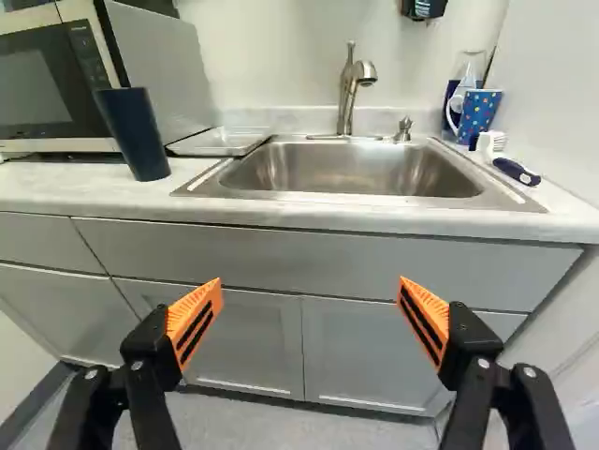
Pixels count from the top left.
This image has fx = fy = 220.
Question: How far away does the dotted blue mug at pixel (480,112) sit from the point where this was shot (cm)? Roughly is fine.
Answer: 57cm or so.

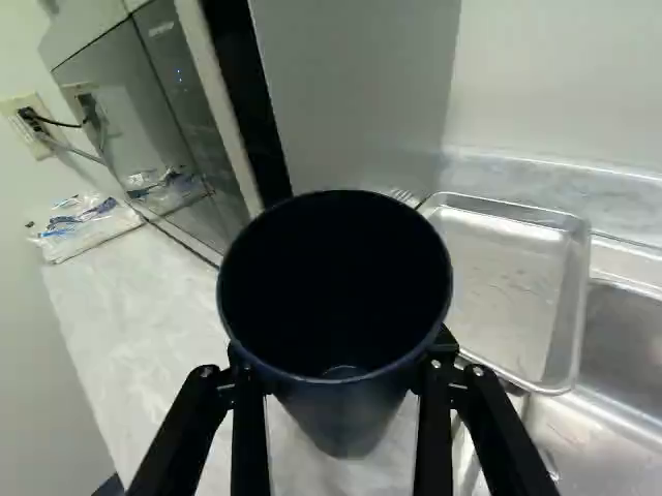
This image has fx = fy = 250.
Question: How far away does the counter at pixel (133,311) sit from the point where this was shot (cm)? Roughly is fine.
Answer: 34cm or so.

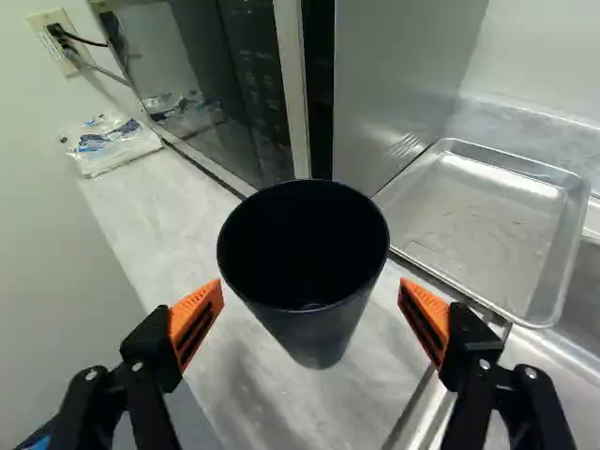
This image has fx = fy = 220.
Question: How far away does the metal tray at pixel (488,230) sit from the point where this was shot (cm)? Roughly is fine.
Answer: 31cm or so.

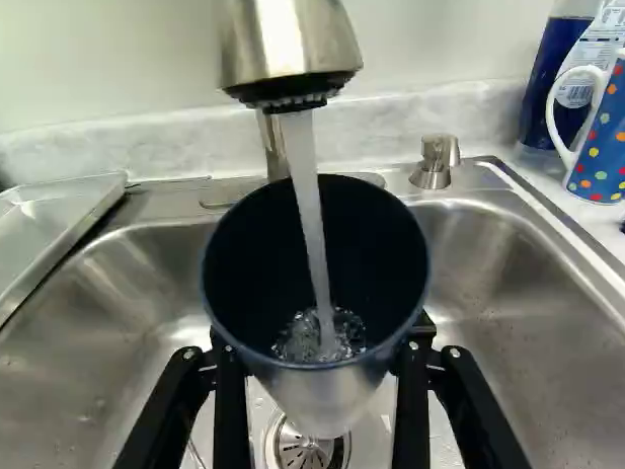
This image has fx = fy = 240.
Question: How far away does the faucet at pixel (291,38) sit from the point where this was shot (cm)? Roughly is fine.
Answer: 7cm or so.

